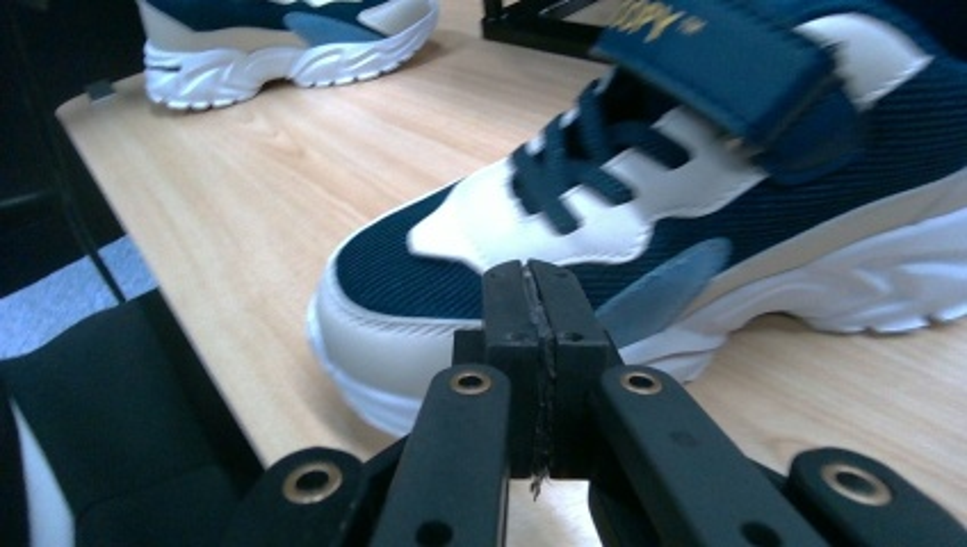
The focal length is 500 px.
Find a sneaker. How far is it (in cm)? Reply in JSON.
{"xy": [226, 46], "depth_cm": 34.3}
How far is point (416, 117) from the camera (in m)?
0.305
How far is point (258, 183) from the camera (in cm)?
27.5
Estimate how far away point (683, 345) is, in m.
0.133
